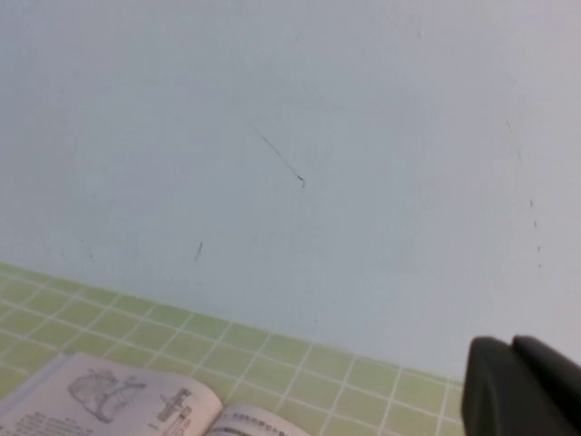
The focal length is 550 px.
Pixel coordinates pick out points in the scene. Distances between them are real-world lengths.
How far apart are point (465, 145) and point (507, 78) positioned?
0.177ft

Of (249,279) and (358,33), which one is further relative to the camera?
(249,279)

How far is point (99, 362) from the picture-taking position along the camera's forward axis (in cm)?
52.4

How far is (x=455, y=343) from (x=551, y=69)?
0.250 meters

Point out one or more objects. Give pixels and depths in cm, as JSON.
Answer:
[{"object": "wall", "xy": [291, 136], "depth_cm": 45.1}]

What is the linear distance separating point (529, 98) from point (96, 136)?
37.2 centimetres

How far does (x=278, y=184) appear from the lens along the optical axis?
47.7 cm

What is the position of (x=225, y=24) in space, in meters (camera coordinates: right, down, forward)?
(-0.049, -0.147, 0.423)

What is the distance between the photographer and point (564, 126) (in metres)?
0.377

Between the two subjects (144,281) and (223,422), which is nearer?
(223,422)

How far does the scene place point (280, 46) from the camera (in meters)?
0.417

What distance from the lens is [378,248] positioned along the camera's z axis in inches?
18.72

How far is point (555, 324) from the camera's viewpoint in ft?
1.488

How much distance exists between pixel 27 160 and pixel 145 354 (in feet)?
0.768

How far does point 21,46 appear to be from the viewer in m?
0.500

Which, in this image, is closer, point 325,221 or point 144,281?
point 325,221

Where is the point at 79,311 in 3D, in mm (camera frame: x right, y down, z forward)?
(-224, 100, 587)

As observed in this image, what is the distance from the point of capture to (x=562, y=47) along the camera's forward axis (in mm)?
355
